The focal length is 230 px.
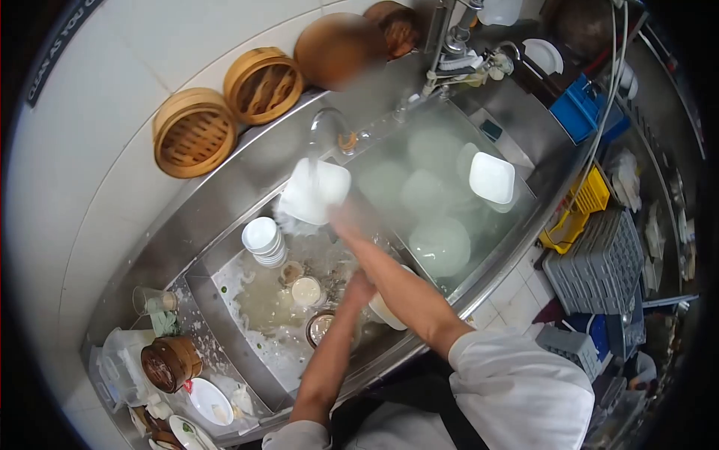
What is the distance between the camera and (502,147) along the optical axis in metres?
0.918

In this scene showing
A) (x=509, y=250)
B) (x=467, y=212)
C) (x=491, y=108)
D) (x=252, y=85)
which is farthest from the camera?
(x=491, y=108)

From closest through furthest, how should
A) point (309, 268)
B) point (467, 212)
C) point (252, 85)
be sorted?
point (252, 85) < point (467, 212) < point (309, 268)

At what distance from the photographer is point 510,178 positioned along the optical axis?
23.64 inches

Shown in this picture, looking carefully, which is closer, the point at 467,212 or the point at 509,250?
the point at 509,250

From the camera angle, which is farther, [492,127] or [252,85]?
[492,127]

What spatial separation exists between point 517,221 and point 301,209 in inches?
23.74

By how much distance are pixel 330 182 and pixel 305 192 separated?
0.060 meters

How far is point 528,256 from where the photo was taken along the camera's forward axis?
1307 mm

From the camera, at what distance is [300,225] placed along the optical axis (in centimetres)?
49.3

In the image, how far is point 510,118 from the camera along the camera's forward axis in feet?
2.884

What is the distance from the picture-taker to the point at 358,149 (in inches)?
24.91

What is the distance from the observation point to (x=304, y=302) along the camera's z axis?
2.205 feet

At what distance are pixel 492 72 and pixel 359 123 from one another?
2.088ft

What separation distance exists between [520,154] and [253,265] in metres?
1.272

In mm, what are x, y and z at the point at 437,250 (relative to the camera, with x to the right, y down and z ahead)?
(205, 87, 592)

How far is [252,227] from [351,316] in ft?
1.246

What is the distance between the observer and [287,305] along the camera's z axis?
66.7cm

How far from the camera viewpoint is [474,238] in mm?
636

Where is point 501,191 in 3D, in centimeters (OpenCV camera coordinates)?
(42.0, -8.0, 59.6)

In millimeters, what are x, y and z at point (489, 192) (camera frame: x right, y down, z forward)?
(372, -74, 595)

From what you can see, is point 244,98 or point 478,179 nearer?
point 244,98

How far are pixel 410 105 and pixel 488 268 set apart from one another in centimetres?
52.7
